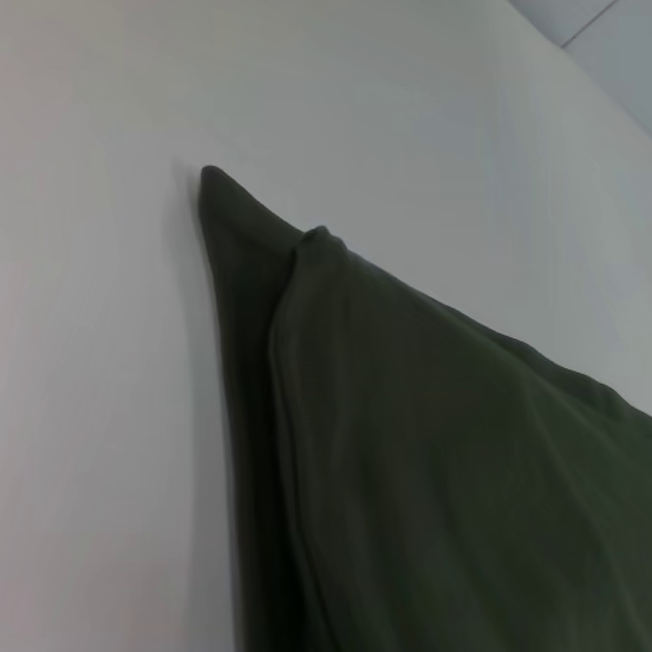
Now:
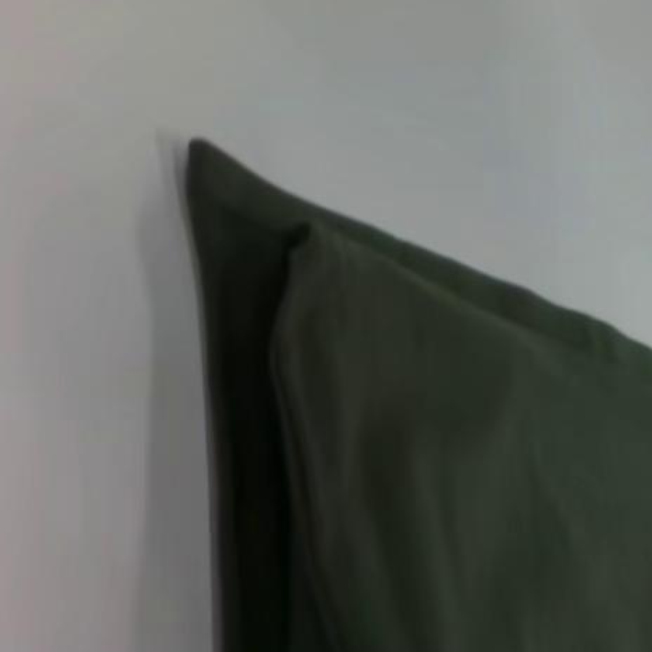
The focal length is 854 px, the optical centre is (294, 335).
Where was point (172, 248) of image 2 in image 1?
[205, 440]
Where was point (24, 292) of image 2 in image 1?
[30, 481]
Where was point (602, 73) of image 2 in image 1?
[651, 299]
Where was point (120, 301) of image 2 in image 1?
[140, 498]
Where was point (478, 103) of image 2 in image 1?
[531, 316]
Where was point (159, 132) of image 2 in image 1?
[201, 318]
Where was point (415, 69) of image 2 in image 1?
[466, 278]
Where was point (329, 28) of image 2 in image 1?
[380, 233]
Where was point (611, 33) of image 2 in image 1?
out of view
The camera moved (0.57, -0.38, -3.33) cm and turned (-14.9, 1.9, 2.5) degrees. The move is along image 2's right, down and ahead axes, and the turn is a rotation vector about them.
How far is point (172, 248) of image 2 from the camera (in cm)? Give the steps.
Same point in image 1: (205, 440)
Lens distortion: small
Without the rotation = (205, 440) rotated by (14.9, -1.9, -2.5) degrees = (176, 221)
Shift in y = 221 - 248 = -27 px
Pixels from centre = 221 - 335 = -114 px
Depth = (focal length × move down - pixels from centre × move ahead) / shift = (854 × (-0.38) - (-114) × (-3.33)) / (-27) = (-324.52 - 379.62) / (-27) = -704.14 / (-27) = 26.1 cm
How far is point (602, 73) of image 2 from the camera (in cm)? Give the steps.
Same point in image 1: (651, 299)
Lens distortion: small
Without the rotation = (651, 299) rotated by (14.9, -1.9, -2.5) degrees = (627, 55)
Shift in x = 627 - 602 = 25 px
Pixels from centre = 627 - 294 = 333 px
Depth = (focal length × move right - pixels from centre × move ahead) / shift = (854 × 0.57 - 333 × (-3.33)) / 25 = (486.78 - (-1108.89)) / 25 = 1595.67 / 25 = 63.8 cm
